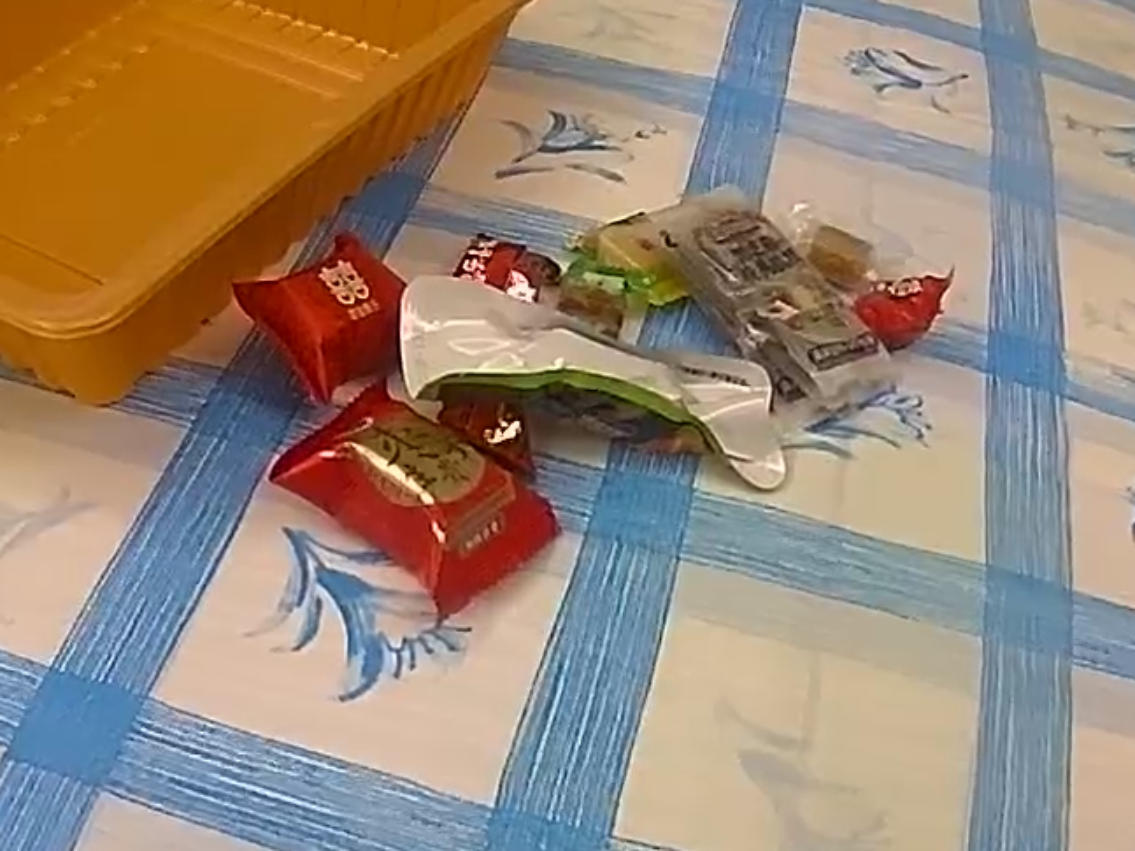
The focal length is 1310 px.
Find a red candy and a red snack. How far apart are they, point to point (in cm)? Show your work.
Red candy: pixel (899, 313), depth ≈ 39.8 cm
Red snack: pixel (411, 486), depth ≈ 32.9 cm
Gap across the image ≈ 16.6 cm
Depth gap = 39.8 - 32.9 = 6.9 cm
Straight-line distance = sqrt(gap across the image^2 + depth gap^2) = sqrt(16.6^2 + 6.9^2) = 18.0 cm
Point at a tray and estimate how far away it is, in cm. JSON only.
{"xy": [69, 121], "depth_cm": 46.9}
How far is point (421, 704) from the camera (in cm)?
32.5
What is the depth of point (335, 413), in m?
0.350
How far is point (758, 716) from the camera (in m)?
0.327
